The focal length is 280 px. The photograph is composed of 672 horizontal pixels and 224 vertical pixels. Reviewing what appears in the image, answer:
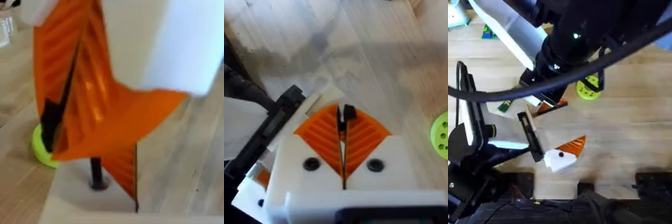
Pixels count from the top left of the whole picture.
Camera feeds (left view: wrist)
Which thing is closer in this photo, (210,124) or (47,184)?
(47,184)

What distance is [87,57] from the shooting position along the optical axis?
11.1 centimetres

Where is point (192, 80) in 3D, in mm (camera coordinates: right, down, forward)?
(26, -10, 87)

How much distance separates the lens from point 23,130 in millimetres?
403

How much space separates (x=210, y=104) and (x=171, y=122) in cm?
9.5

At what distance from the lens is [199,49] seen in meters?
0.08

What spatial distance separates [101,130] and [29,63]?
483 mm

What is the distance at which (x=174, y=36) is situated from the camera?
7.7 centimetres

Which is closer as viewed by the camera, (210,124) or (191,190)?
(191,190)

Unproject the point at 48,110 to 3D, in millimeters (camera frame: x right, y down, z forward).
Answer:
(-29, 0, 131)

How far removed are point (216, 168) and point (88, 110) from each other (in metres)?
0.30

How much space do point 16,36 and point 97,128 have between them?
1.973 ft

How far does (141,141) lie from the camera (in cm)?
39.4

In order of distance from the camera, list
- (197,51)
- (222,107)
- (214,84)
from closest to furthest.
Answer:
(197,51) < (222,107) < (214,84)

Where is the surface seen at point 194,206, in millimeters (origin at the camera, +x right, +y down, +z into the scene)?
(97, 111, 313)

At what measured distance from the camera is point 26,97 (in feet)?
1.53

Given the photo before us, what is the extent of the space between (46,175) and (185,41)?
298 millimetres

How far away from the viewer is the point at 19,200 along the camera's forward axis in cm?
31.4

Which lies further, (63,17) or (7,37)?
(7,37)

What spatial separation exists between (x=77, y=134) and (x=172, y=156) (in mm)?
283

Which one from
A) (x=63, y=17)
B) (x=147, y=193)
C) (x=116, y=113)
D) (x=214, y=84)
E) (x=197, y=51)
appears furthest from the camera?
(x=214, y=84)

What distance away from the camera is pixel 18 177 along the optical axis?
0.34m

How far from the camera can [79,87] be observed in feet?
0.37
